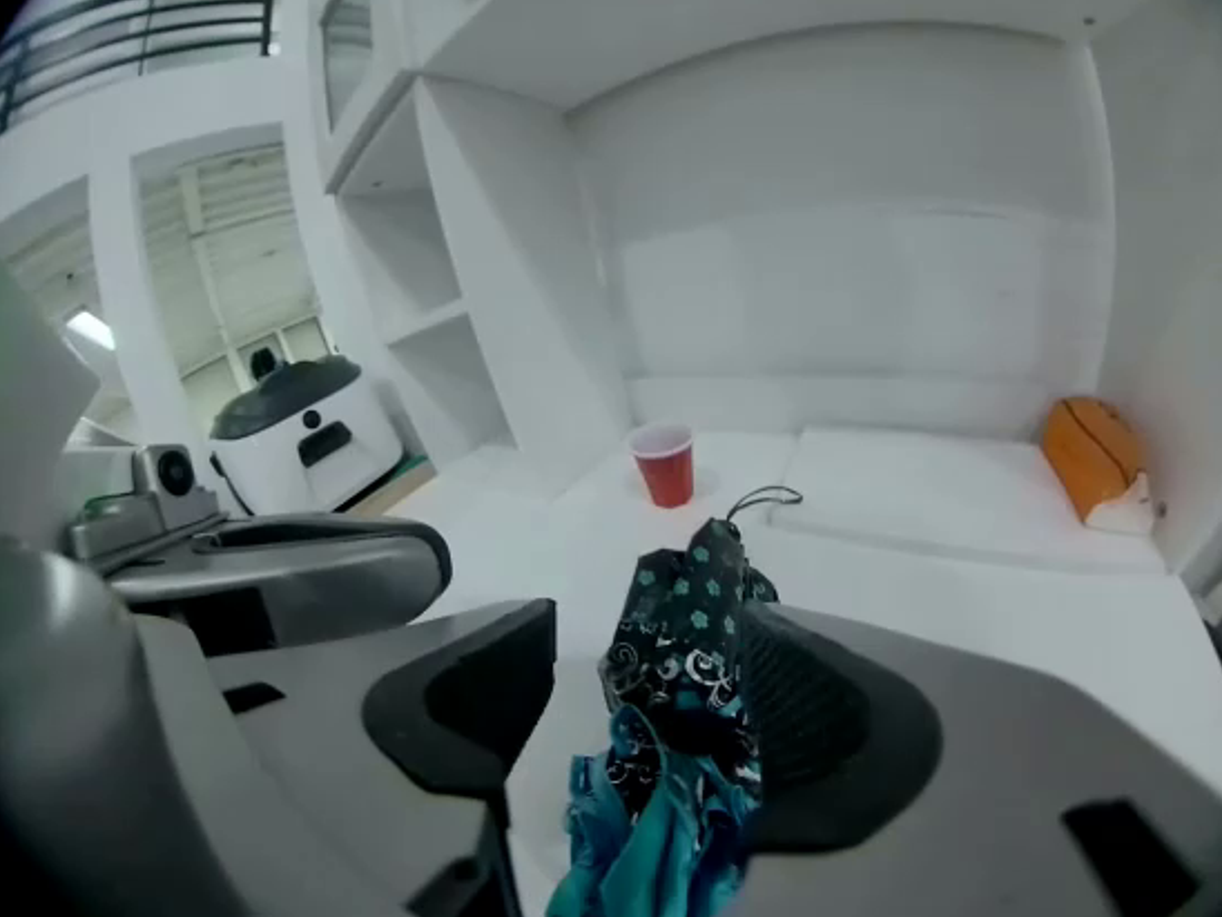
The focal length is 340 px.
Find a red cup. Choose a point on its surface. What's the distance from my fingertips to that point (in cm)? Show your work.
Where the fingertips would meet: at (622, 593), depth ≈ 10.7 cm
Red cup: at (665, 487), depth ≈ 36.9 cm
Ahead = object depth - fingertip depth = 36.9 - 10.7 = 26.2 cm
Right of the fingertips ≈ 3.1 cm
Down from the fingertips ≈ 0.5 cm
Total distance = √(ahead² + right² + down²) = √(26.2² + 3.1² + 0.5²) = 26.4 cm
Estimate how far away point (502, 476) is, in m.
0.525
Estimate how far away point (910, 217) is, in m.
0.293
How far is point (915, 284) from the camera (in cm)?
32.5
